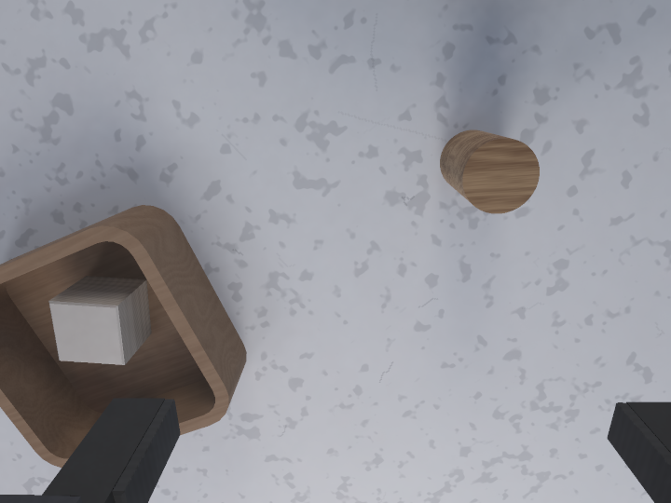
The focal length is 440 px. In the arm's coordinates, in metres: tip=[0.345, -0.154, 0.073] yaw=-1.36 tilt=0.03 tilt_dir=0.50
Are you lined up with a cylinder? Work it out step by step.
Cylinder: pixel (490, 170)
Where the gripper would land: (369, 251)
Gap right in the image: about 0.038 m
Gap up in the image: about 0.043 m
Image right, in the arm's axes = (cos(yaw), sin(yaw)) = (cos(-1.36), sin(-1.36)) = (0.209, -0.978)
Image up, in the arm's axes = (-sin(yaw), cos(yaw)) = (0.978, 0.209)
Move = gap right * image right + gap up * image up = 0.038 * (0.209, -0.978) + 0.043 * (0.978, 0.209) = (0.050, -0.028) m
Target = tip + move = (0.345, -0.154) + (0.050, -0.028) = (0.395, -0.182) m
Length of the move = sqrt(0.050^2 + (-0.028)^2) = 0.057 m
Lined up (within 0.02 m)? 0.057 >= 0.02, so no
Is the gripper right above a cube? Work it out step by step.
Cube: pixel (101, 319)
Where the gripper would land: (369, 251)
Gap right in the image: about -0.113 m
Gap up in the image: about -0.020 m
Image right, in the arm's axes = (cos(yaw), sin(yaw)) = (cos(-1.36), sin(-1.36)) = (0.209, -0.978)
Image up, in the arm's axes = (-sin(yaw), cos(yaw)) = (0.978, 0.209)
Move = gap right * image right + gap up * image up = -0.113 * (0.209, -0.978) + (-0.020) * (0.978, 0.209) = (-0.043, 0.106) m
Target = tip + move = (0.345, -0.154) + (-0.043, 0.106) = (0.302, -0.048) m
Length of the move = sqrt((-0.043)^2 + 0.106^2) = 0.114 m
Lined up (within 0.02 m)? 0.114 >= 0.02, so no
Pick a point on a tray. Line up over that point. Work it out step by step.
Tray: pixel (155, 371)
Where the gripper would land: (369, 251)
Gap right in the image: about -0.108 m
Gap up in the image: about -0.064 m
Image right, in the arm's axes = (cos(yaw), sin(yaw)) = (cos(-1.36), sin(-1.36)) = (0.209, -0.978)
Image up, in the arm's axes = (-sin(yaw), cos(yaw)) = (0.978, 0.209)
Move = gap right * image right + gap up * image up = -0.108 * (0.209, -0.978) + (-0.064) * (0.978, 0.209) = (-0.085, 0.092) m
Target = tip + move = (0.345, -0.154) + (-0.085, 0.092) = (0.260, -0.062) m
Length of the move = sqrt((-0.085)^2 + 0.092^2) = 0.125 m
Lined up already (within 0.02 m)? 0.125 >= 0.02, so no
